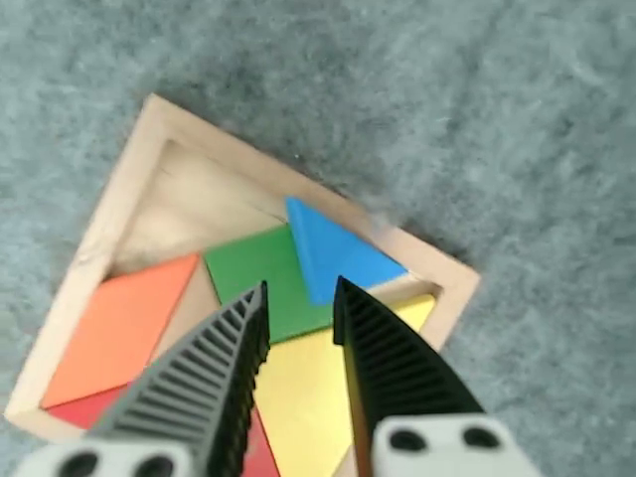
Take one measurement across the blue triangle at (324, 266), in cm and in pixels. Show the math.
Real size ~ 2.3 cm
Edge pixels: (309, 290), (348, 231)
Size in pixels = sqrt((348 - 309)**2 + (290 - 231)**2) = 71 px
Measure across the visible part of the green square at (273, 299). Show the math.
Real size ~ 3.5 cm
Edge pixels: (251, 236), (287, 338)
Size in pixels = sqrt((287 - 251)**2 + (338 - 236)**2) = 108 px
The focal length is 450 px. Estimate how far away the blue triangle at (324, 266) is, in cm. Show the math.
Distance from the camera = focal length * real size / size in pixels = 450 * 2.3 / 71 = 14.6 cm
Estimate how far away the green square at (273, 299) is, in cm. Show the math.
Distance from the camera = focal length * real size / size in pixels = 450 * 3.5 / 108 = 14.6 cm
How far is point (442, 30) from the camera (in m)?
0.14
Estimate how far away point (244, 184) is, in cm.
14.6
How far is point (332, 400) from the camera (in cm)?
15.3
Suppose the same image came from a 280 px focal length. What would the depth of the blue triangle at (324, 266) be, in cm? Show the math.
Distance from the camera = focal length * real size / size in pixels = 280 * 2.3 / 71 = 9.1 cm
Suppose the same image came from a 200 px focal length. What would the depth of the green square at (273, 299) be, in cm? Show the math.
Distance from the camera = focal length * real size / size in pixels = 200 * 3.5 / 108 = 6.5 cm
